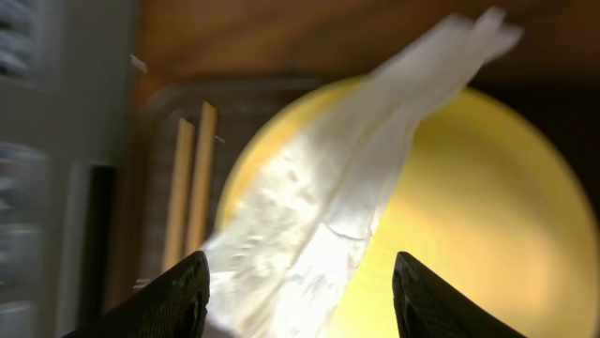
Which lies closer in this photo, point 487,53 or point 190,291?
point 190,291

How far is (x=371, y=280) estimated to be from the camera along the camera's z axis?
0.174 metres

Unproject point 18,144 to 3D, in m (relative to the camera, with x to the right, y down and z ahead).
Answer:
(-0.146, -0.012, 0.158)

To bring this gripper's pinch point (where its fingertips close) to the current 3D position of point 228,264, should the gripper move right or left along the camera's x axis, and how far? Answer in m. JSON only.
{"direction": "left", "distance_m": 0.038}

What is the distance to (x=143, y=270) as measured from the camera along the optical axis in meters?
0.205

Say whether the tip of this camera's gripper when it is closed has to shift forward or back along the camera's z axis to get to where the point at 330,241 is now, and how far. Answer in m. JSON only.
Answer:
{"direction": "forward", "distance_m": 0.065}

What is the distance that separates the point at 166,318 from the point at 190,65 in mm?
188

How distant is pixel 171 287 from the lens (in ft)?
0.245

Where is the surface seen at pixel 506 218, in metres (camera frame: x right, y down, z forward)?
(0.108, 0.026, 0.156)

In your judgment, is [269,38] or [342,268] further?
[269,38]

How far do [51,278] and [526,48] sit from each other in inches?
11.89

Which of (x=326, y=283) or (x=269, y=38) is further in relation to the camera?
(x=269, y=38)

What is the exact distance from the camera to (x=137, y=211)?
0.209 m

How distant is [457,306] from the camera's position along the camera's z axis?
6.5cm

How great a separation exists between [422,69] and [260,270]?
13.9 cm

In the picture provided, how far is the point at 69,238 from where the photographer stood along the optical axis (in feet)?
0.600

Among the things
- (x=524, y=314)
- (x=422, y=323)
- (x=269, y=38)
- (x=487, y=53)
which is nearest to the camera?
(x=422, y=323)

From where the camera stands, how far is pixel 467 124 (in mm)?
156

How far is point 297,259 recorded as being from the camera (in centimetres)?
16.3

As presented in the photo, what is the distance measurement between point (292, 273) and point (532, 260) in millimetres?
121

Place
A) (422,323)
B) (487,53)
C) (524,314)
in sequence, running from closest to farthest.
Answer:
(422,323), (524,314), (487,53)

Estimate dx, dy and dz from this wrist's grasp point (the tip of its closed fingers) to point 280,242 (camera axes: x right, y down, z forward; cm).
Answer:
(-0.9, 0.6, 7.2)

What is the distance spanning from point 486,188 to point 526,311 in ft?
0.206

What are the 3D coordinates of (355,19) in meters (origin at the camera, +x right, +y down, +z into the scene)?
(0.038, -0.096, 0.195)

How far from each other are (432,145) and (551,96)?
7.3 centimetres

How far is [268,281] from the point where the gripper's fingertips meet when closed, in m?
0.078

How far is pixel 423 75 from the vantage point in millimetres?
159
